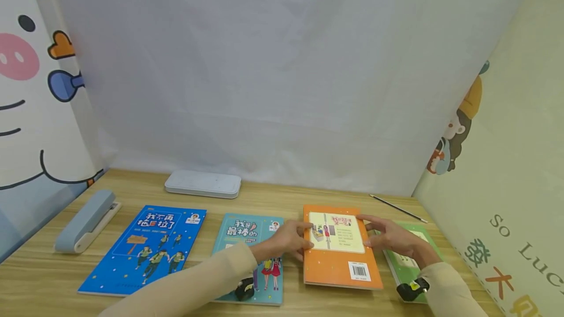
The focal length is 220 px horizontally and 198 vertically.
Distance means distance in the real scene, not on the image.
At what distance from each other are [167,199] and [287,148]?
37.0cm

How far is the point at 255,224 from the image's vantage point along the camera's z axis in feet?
1.86

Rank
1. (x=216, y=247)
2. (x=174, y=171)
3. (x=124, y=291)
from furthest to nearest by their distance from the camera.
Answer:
(x=174, y=171) > (x=216, y=247) > (x=124, y=291)

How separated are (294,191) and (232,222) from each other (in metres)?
0.23

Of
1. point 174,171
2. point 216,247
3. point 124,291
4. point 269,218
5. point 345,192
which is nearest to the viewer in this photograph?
point 124,291

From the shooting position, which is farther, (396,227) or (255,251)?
(396,227)

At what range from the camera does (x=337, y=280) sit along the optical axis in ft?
1.46

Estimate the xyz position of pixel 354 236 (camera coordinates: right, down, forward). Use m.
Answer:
(0.163, 0.205, 0.537)

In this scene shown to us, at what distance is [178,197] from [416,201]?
2.510 feet

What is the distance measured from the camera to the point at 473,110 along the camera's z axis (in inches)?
23.77

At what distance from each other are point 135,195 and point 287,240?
45.5 cm

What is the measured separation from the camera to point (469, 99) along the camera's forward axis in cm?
61.5

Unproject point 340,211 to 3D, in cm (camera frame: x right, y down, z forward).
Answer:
(14.8, 15.7, 61.2)

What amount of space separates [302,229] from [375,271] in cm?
17.8

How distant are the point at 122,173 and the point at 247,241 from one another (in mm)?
459

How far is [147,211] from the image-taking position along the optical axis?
0.56 metres

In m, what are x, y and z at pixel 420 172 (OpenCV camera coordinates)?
(0.446, 0.047, 0.746)

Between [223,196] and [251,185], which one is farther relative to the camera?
[251,185]

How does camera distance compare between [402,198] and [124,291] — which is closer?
[124,291]

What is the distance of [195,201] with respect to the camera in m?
0.62

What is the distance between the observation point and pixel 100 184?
2.103 feet

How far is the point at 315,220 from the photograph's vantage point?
569 millimetres

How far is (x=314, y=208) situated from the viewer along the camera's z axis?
0.63 meters
